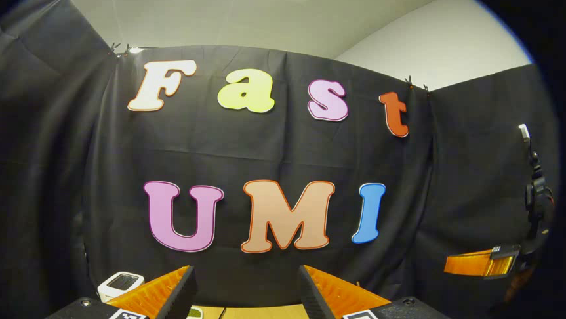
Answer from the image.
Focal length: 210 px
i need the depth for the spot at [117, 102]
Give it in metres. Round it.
The spot at [117, 102] sits about 0.64 metres away.
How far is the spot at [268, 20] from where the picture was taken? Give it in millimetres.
The spot at [268, 20] sits about 1669 millimetres away.
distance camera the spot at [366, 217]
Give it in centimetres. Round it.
The camera is 76 centimetres from the spot at [366, 217].
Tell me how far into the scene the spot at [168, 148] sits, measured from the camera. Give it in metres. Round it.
It's roughly 0.66 metres from the lens.
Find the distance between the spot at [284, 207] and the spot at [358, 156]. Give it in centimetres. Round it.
38 centimetres
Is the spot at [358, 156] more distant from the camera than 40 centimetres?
Yes
